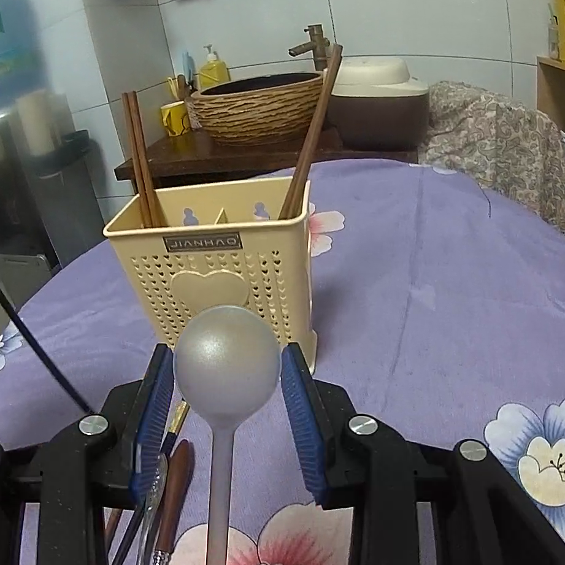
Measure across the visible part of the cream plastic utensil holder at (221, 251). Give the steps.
True span ≈ 13.3 cm
Edge pixels: (130, 282), (310, 272)
Span in pixels = √((310 - 130)² + (282 - 272)²) = 180 px
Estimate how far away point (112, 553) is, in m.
0.20
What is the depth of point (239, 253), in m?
0.24
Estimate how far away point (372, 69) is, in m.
0.64
